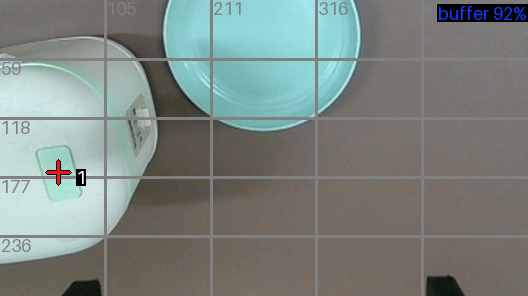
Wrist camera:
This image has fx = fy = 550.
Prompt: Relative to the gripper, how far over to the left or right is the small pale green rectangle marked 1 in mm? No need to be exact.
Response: left: 180

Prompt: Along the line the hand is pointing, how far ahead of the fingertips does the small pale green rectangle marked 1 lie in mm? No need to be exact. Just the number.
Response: 258

